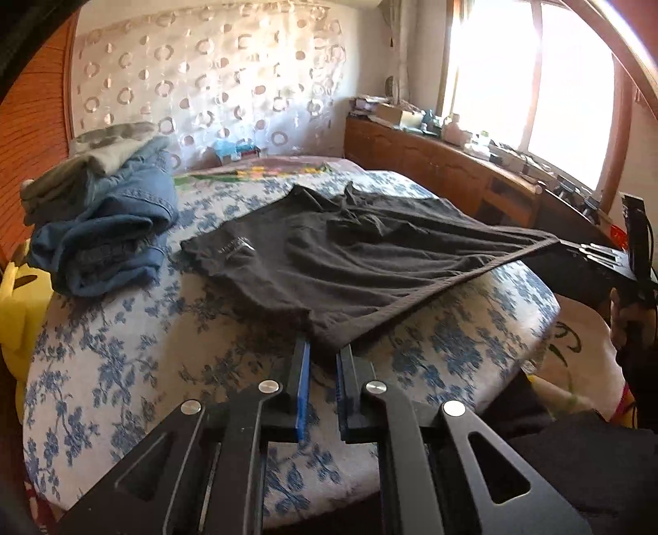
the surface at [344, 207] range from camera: 321mm
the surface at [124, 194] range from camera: 156mm
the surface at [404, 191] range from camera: 435mm
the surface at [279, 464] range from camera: 118mm
